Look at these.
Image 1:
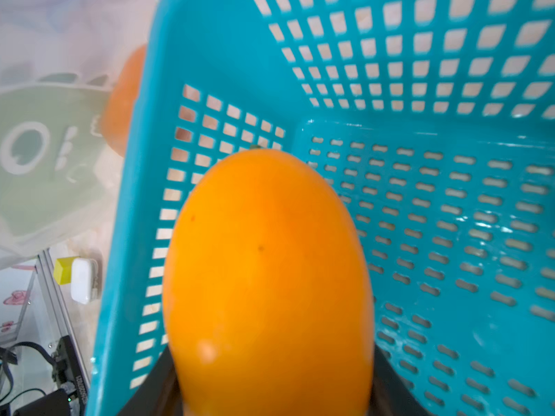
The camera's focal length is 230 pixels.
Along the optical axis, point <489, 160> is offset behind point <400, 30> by 1.1 in.
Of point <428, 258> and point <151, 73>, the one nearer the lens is point <151, 73>.
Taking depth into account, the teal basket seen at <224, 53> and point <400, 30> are 3.2 in apart.
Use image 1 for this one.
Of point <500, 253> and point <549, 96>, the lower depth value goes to point <549, 96>.
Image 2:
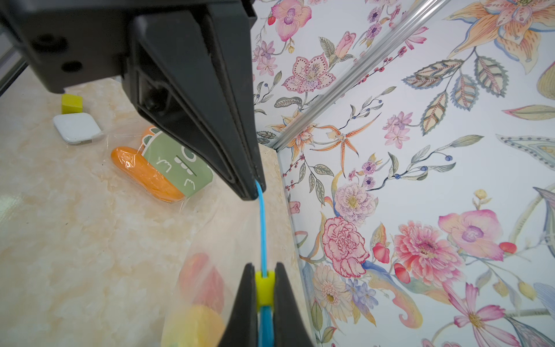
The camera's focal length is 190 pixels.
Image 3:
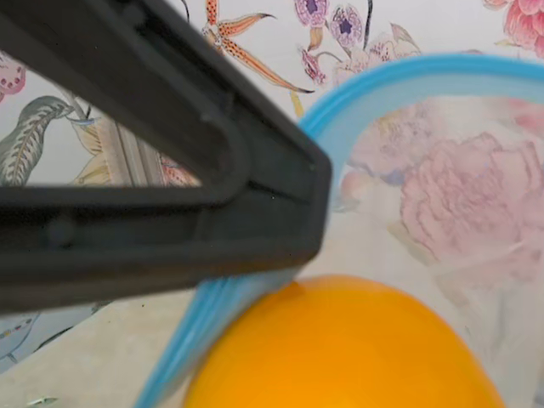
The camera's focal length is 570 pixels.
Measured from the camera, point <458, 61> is 15.7 in away.
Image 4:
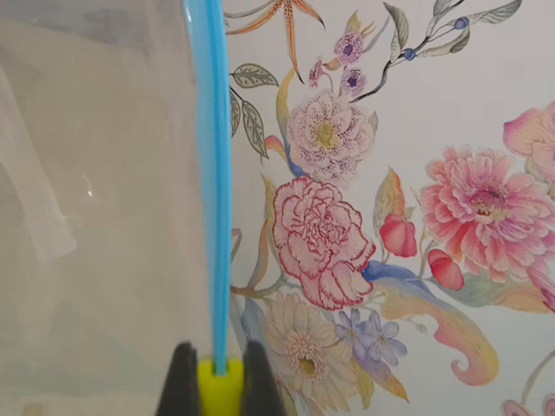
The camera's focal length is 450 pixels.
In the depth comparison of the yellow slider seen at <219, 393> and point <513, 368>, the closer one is the yellow slider seen at <219, 393>.
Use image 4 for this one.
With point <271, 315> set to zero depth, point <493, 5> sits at -7.9 in.
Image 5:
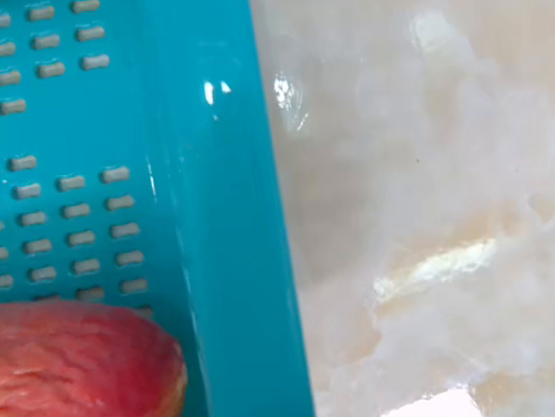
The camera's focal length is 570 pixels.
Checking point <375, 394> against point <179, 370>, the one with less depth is point <179, 370>.
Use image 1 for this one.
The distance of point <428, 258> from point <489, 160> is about 2.2 in.
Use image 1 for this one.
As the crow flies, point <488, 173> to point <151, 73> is 6.7 in.
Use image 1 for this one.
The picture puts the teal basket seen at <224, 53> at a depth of 4.6 in.
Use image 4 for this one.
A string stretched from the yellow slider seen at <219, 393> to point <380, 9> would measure 19.1 in.
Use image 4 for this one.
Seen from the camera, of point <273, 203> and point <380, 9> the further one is point <273, 203>.
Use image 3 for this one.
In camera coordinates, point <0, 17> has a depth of 3.1 in.
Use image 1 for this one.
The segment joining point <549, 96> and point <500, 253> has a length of 2.6 in.
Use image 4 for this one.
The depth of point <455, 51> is 17.5 in.
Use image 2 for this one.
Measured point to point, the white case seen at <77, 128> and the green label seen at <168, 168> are 7.5 in apart.
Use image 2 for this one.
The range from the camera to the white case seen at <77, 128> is 15.2 in.
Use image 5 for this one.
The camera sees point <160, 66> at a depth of 3.5 in.
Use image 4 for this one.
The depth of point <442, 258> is 18.6 in.
